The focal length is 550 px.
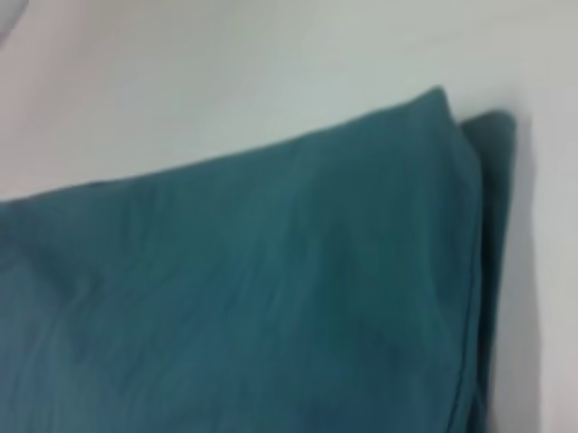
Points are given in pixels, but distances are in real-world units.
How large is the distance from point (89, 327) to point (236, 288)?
0.407 ft

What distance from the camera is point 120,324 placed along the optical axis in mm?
368

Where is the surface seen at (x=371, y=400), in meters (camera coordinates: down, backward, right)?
(0.082, -0.246, 0.035)

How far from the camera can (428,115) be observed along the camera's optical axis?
0.315 meters

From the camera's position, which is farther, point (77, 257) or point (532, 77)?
point (77, 257)

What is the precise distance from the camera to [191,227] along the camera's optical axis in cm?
38.3

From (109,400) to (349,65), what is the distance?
0.888 feet

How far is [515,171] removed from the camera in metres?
0.273

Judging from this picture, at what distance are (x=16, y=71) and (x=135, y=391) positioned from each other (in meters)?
0.659

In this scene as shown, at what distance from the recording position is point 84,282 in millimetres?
416

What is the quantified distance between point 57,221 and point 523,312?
404mm

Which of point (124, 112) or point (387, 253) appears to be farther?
point (124, 112)

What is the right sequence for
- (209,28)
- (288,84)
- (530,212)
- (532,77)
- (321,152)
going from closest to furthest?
(530,212)
(532,77)
(321,152)
(288,84)
(209,28)

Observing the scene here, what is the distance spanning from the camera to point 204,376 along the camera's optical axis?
11.99 inches

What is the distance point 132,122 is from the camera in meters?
0.522

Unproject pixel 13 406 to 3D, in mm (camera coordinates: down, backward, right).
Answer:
(130, -382, -194)

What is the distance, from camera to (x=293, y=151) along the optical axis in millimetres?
368
